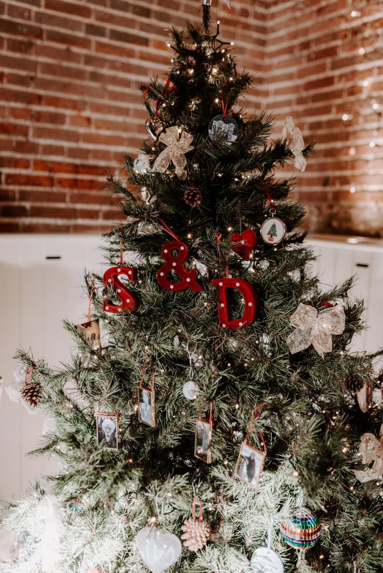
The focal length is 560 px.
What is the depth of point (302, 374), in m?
1.31
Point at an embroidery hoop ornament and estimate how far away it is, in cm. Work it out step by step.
Pixel: (273, 224)
Endpoints: (263, 181), (274, 246)
Apparent size = √((274 − 263)² + (246 − 181)²) = 66 px
True size ≈ 15.5 cm
Depth = focal length × true size / apparent size = 560 × 15.5 / 66 = 131.5 cm
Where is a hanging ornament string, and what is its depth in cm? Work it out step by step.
Pixel: (251, 427)
Endpoints: (254, 408), (265, 453)
Apparent size = √((265 − 254)² + (453 − 408)²) = 46 px
True size ≈ 9.7 cm
Depth = focal length × true size / apparent size = 560 × 9.7 / 46 = 118.1 cm
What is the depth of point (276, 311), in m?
1.24
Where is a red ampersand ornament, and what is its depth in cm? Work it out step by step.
Pixel: (176, 269)
Endpoints: (168, 242), (183, 290)
Apparent size = √((183 − 168)² + (290 − 242)²) = 50 px
True size ≈ 11.4 cm
Depth = focal length × true size / apparent size = 560 × 11.4 / 50 = 127.7 cm
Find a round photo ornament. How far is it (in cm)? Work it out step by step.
Pixel: (223, 125)
Endpoints: (221, 88), (224, 140)
Apparent size = √((224 − 221)² + (140 − 88)²) = 52 px
True size ≈ 12.1 cm
Depth = focal length × true size / apparent size = 560 × 12.1 / 52 = 130.3 cm
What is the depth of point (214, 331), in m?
1.28
